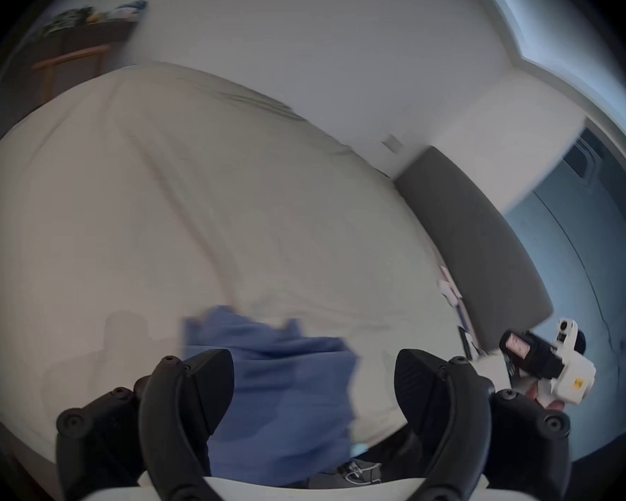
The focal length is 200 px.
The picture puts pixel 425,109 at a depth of 45 inches.
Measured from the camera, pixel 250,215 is 13 inches away.
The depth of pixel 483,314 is 33 inches.
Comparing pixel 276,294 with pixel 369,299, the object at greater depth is pixel 369,299.
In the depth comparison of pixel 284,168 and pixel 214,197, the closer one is pixel 214,197.
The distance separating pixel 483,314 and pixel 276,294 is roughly 47 inches.
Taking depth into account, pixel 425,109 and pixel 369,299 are 62 inches apart.
